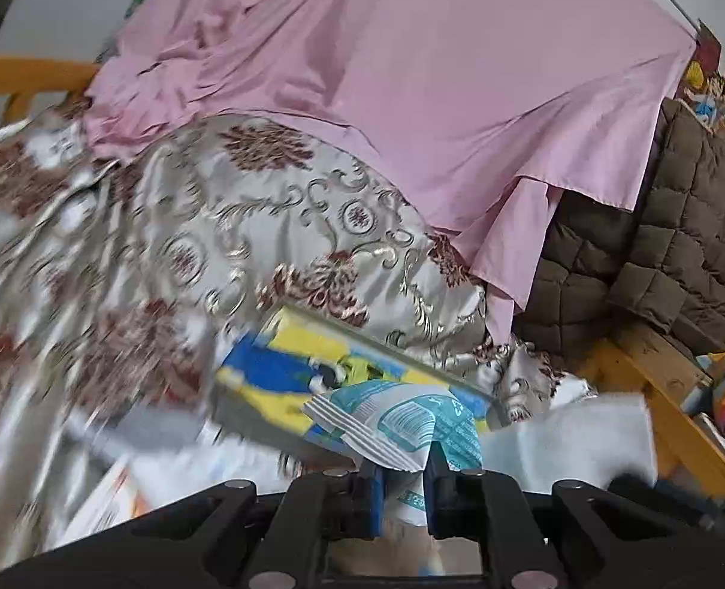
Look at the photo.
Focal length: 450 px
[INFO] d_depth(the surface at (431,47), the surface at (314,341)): 36.7 cm
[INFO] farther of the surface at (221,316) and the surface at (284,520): The surface at (221,316)
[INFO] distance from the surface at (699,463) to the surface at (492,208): 65.3 cm
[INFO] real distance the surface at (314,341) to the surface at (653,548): 55.3 cm
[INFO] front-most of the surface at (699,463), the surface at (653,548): The surface at (653,548)
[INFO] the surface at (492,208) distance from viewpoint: 92.9 cm
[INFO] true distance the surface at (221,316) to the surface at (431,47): 82.5 cm
